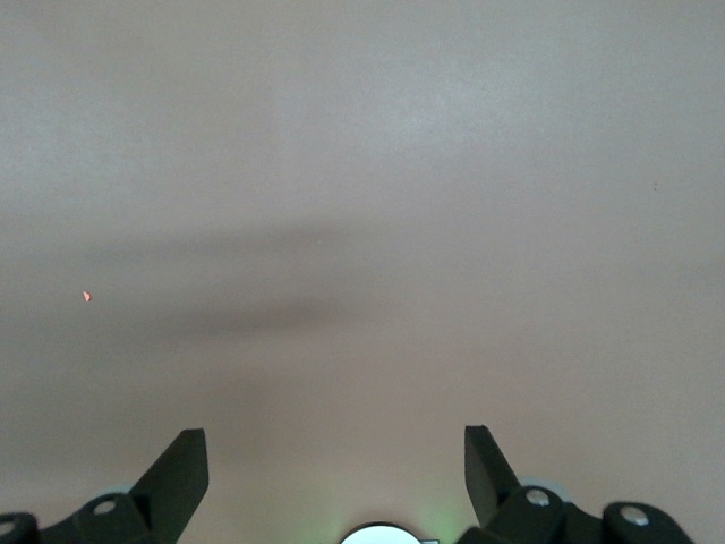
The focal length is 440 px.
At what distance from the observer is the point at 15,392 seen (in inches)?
24.89

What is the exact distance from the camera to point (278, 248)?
0.576 metres

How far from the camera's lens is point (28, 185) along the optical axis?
1.832ft

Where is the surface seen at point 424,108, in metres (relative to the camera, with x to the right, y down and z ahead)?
(0.071, -0.201, 0.530)

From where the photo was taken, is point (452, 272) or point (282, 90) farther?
point (452, 272)

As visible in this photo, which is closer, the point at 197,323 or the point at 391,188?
the point at 391,188

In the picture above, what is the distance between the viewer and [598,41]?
1.669ft

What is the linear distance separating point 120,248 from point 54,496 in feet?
1.393

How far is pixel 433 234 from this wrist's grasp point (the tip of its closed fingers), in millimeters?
431

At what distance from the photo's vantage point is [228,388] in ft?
2.057

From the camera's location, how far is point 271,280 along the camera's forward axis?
58.7 centimetres

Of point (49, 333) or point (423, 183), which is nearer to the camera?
point (423, 183)

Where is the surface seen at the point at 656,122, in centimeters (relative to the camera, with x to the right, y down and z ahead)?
(35.6, -18.4, 53.1)

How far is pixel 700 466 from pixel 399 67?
2.351 feet

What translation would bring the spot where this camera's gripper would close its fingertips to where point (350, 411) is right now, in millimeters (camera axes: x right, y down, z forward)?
(-11, 140, 470)

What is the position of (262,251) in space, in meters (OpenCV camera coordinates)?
(-0.136, -0.030, 0.577)

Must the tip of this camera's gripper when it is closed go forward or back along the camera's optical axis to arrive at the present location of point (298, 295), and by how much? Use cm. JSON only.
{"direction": "forward", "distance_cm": 42.8}

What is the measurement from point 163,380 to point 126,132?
0.340 metres

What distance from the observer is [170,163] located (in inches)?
21.65

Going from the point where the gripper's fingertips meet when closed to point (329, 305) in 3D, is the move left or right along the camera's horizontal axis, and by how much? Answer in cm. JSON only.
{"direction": "left", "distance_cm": 3.8}

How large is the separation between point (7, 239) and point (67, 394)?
0.763 feet

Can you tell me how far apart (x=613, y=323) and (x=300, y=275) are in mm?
431

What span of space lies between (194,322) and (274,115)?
298mm

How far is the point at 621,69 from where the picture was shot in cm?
51.6

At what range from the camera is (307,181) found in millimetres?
554
